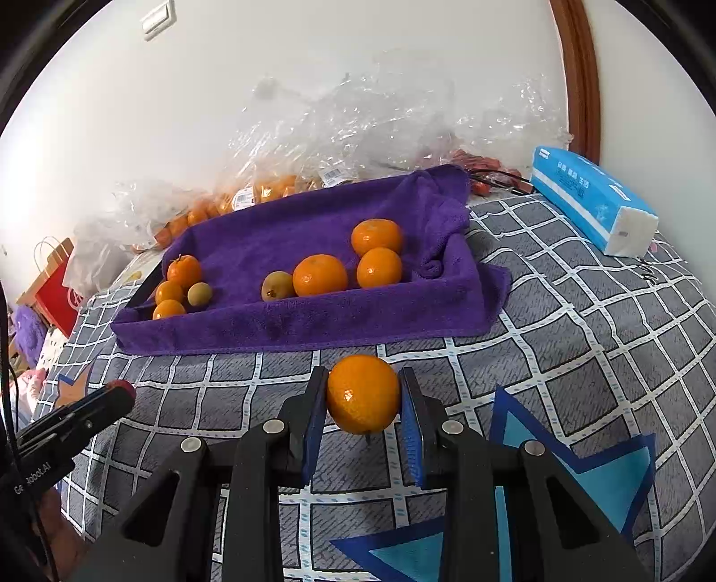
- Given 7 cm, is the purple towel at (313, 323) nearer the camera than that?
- nope
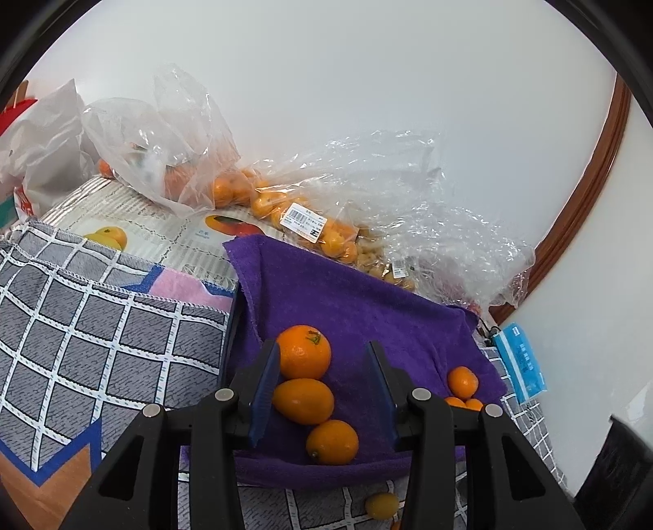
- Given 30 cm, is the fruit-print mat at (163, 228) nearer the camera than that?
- yep
